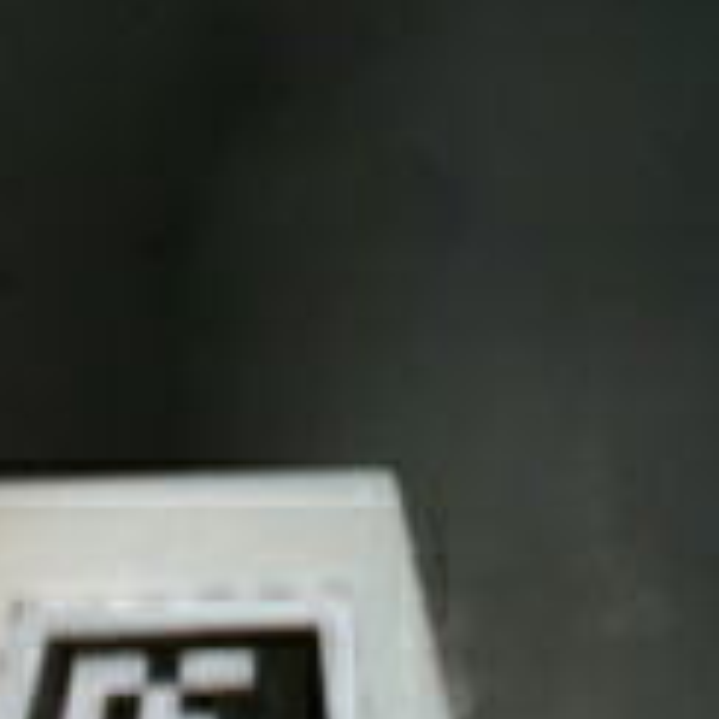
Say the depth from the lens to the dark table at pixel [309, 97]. around 120mm
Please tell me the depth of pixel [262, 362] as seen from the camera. around 126mm
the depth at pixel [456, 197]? around 125mm
